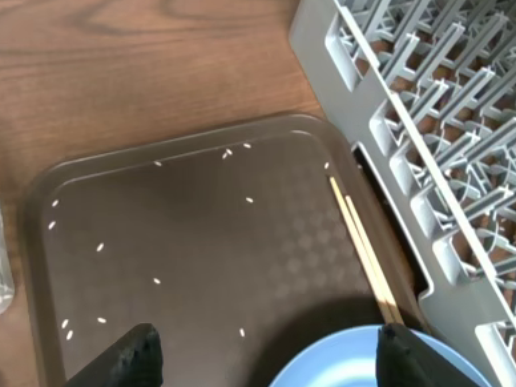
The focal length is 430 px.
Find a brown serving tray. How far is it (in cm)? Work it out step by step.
Position in the image: (254, 263)
Edge pixels: (32, 322), (395, 243)
Size in the image = sqrt((395 - 32)^2 + (322 - 243)^2) = 371 px
Physical size ≈ 31.0 cm
Distance = focal length * physical size / size in the image = 430 * 31.0 / 371 = 35.9 cm
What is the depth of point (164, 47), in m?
0.451
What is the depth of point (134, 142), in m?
0.405
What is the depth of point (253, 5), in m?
0.492
